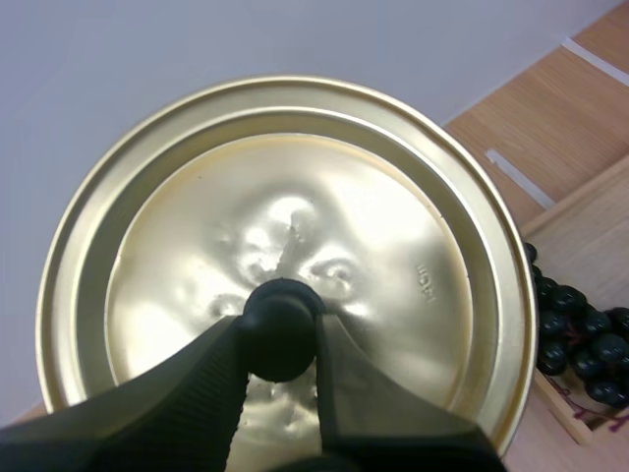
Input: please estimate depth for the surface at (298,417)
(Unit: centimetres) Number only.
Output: 13.6
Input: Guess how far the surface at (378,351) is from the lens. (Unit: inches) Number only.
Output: 5.8
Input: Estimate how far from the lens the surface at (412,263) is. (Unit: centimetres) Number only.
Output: 15.2
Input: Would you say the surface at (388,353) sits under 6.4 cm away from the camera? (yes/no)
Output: no
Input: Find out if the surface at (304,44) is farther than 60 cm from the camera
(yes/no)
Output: no
